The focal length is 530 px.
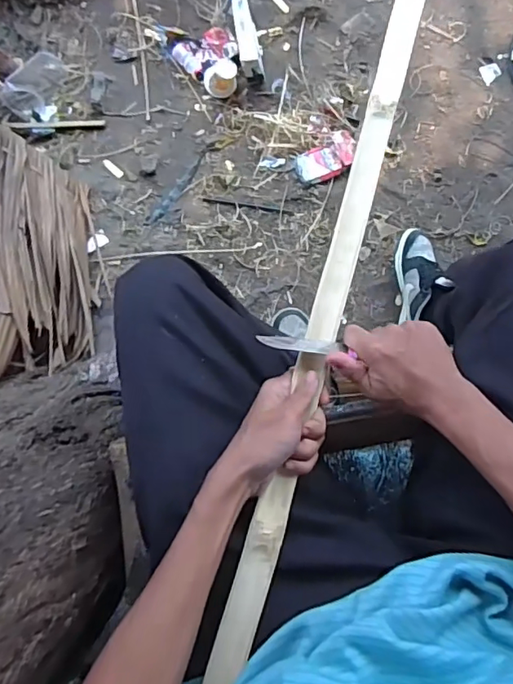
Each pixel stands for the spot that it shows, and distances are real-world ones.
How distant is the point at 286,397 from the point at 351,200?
21.1cm

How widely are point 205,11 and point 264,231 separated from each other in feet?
1.783

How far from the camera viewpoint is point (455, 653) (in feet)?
1.336

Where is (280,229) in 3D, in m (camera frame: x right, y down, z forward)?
(0.054, -0.239, 1.087)

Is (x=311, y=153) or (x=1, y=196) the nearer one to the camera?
(x=1, y=196)

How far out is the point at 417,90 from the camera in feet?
3.502

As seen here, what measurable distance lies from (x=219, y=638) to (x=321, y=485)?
0.569 ft

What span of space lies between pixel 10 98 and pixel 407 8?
3.102 ft

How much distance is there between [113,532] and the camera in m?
0.634

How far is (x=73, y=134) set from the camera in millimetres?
1173

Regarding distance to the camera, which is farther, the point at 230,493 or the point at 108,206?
the point at 108,206

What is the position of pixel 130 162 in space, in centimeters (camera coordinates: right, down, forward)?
(-26.9, -39.2, 114.2)

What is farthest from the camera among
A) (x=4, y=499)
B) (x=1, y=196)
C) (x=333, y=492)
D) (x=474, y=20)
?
(x=474, y=20)

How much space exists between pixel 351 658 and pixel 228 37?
1154mm

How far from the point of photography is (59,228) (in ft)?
3.312

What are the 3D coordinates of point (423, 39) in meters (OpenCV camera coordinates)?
(0.376, -0.684, 1.081)

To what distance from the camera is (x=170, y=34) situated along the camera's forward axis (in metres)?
1.152

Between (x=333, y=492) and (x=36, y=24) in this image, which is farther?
(x=36, y=24)

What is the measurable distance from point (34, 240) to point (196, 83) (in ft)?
1.668

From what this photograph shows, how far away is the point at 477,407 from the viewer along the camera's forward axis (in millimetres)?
458

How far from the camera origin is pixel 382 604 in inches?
16.71

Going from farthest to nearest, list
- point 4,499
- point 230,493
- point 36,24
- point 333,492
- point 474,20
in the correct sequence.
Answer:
point 36,24 → point 474,20 → point 333,492 → point 4,499 → point 230,493

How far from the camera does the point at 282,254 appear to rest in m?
1.080
